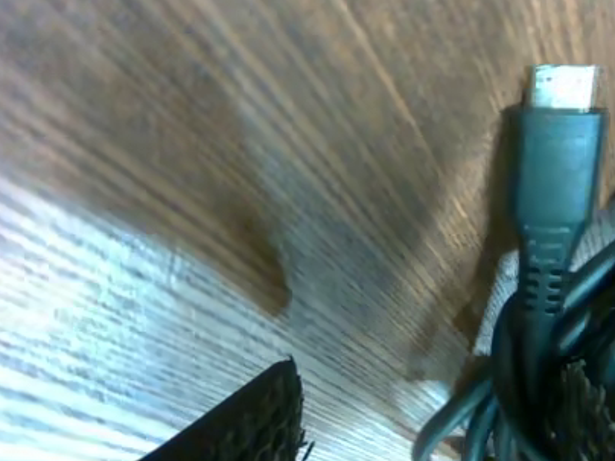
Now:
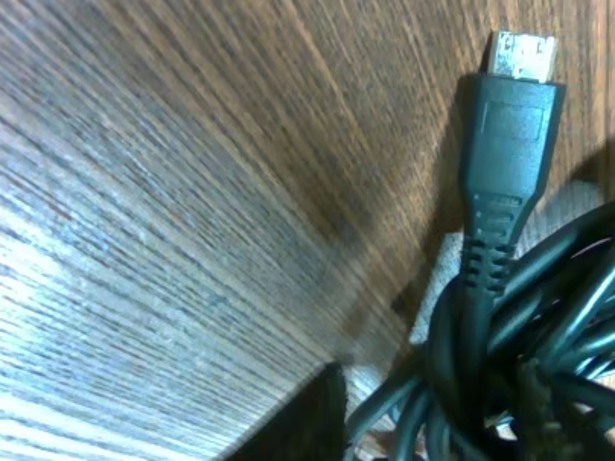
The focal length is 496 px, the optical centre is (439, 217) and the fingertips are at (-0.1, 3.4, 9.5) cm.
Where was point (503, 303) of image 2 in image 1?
[562, 316]
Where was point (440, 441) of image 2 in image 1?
[509, 448]
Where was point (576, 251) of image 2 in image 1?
out of view
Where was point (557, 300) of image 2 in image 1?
out of view
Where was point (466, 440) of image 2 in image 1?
[532, 448]
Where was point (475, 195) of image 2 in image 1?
[526, 225]
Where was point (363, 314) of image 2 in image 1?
[435, 326]
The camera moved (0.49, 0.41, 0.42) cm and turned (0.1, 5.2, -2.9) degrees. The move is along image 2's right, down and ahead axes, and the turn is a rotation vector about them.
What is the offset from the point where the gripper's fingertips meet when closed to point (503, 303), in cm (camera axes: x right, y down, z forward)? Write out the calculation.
Match in image 1: (562, 316)
Lens distortion: small
Without the rotation = (562, 316) rotated by (-0.1, -5.2, 2.9) degrees = (510, 320)
Shift in y = 320 - 303 = 17 px
Pixels from centre = 320 - 217 = 103 px
Depth = (focal length * move down - pixels from centre * move ahead) / shift = (496 * 0.41 - 103 * 0.42) / 17 = (203.36 - 43.26) / 17 = 160.1 / 17 = 9.4 cm
Right of the camera = (x - centre x) * depth / focal length = (503 - 439) * 9.4 / 496 = 1.2 cm
Down from the camera = (y - centre y) * depth / focal length = (303 - 217) * 9.4 / 496 = 1.6 cm
From the fingertips = (right, down, depth) - fingertips = (1.2, 1.6, 9.4) - (-0.1, 3.4, 9.5) = (1.3, -1.8, -0.1) cm
Would closing now pinch that exact spot? maybe
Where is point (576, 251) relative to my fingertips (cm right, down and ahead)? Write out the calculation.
Match in image 1: out of view, so can't triangulate
Depth by eye: about 10.7 cm
Right of the camera = (x - centre x) * depth / focal length = (576 - 439) * 10.7 / 496 = 3.0 cm
Down from the camera = (y - centre y) * depth / focal length = (251 - 217) * 10.7 / 496 = 0.7 cm
From the fingertips = (right, down, depth) - fingertips = (3.0, 0.7, 10.7) - (-0.1, 3.4, 9.5) = (3.1, -2.7, 1.2) cm
Would closing now pinch that exact spot? no
